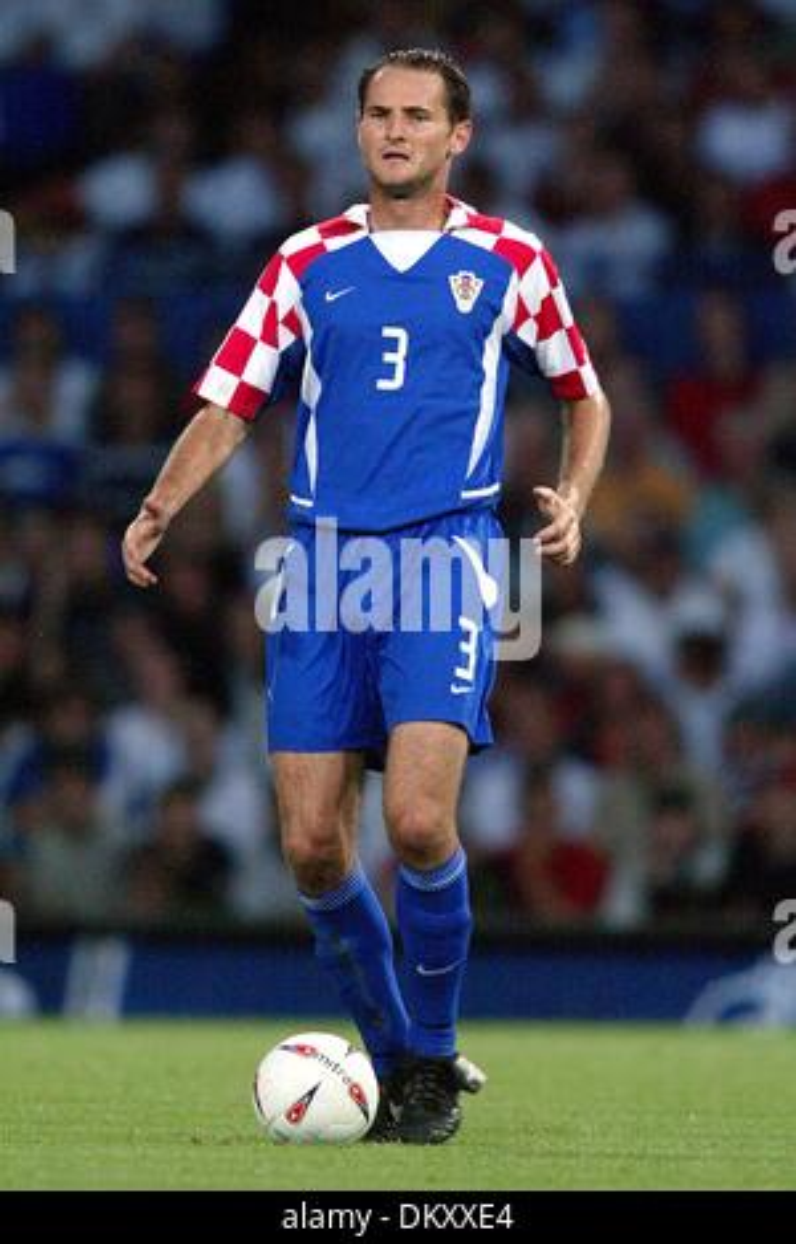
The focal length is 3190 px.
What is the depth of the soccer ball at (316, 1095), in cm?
711.3
